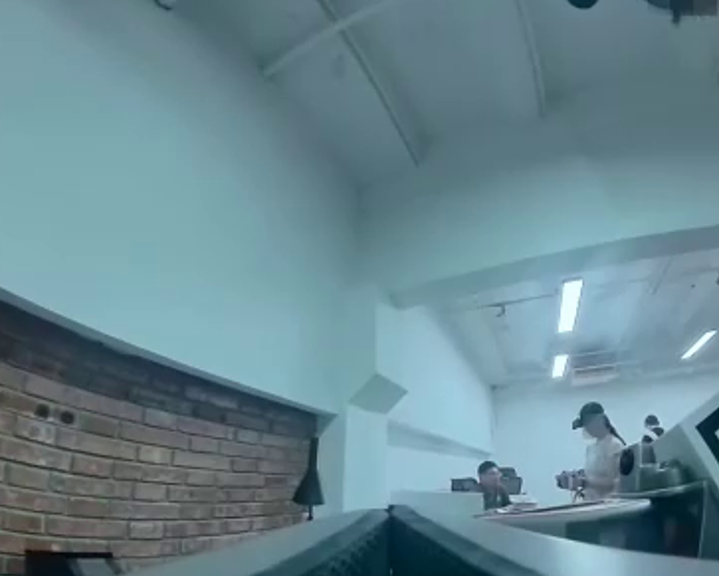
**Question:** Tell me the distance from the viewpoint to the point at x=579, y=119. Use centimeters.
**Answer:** 167.5

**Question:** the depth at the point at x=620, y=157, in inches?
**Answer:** 55.0

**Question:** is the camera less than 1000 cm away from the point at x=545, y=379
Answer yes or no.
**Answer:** Yes.

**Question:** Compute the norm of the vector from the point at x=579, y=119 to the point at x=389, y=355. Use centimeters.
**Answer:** 203.3

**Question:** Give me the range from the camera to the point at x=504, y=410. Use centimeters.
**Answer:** 475.0

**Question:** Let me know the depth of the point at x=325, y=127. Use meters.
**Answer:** 1.987

